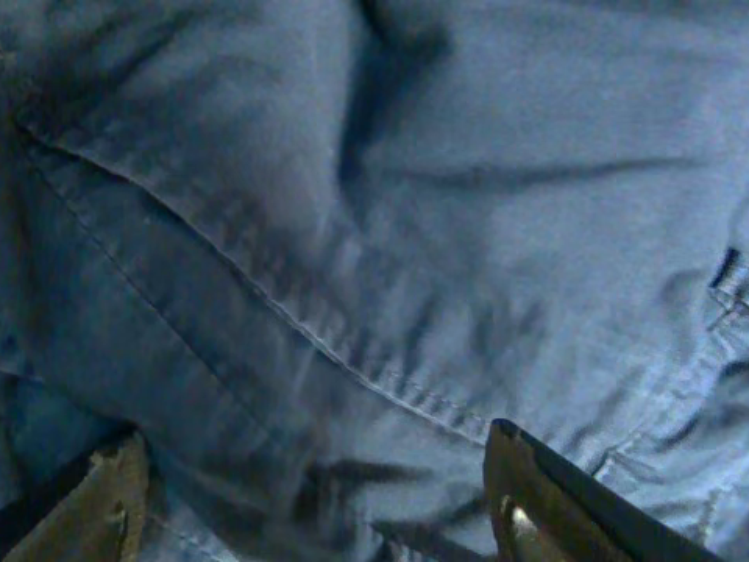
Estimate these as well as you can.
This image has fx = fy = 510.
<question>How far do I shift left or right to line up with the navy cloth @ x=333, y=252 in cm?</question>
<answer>Right: 0.5 centimetres</answer>
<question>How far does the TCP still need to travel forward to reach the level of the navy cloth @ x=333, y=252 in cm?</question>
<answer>Around 3.1 centimetres</answer>
